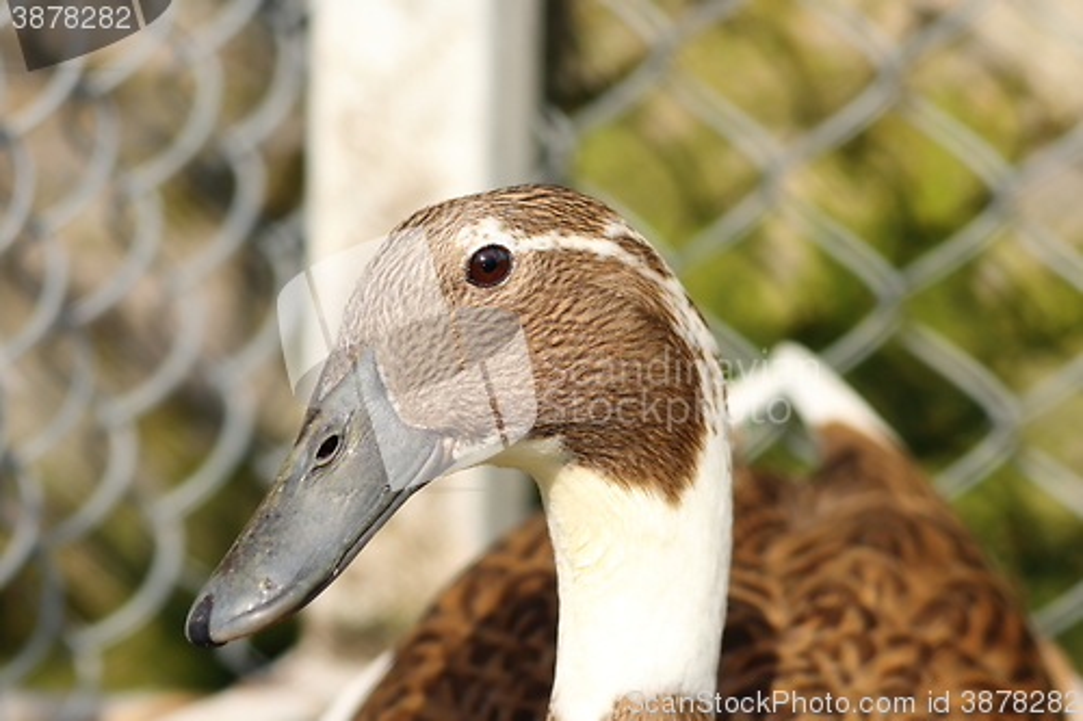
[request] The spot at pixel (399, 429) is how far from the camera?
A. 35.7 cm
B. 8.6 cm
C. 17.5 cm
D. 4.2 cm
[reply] A. 35.7 cm
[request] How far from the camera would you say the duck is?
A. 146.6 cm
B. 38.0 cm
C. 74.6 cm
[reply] B. 38.0 cm
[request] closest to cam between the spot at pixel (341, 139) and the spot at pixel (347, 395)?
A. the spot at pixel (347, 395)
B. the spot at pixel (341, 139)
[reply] A. the spot at pixel (347, 395)
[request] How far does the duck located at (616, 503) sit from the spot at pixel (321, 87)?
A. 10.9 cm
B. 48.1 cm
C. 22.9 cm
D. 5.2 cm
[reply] C. 22.9 cm
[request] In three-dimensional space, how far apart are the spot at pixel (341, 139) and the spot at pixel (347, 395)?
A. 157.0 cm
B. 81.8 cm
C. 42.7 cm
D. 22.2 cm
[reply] D. 22.2 cm
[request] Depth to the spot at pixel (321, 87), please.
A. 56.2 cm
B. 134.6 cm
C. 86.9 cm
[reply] A. 56.2 cm
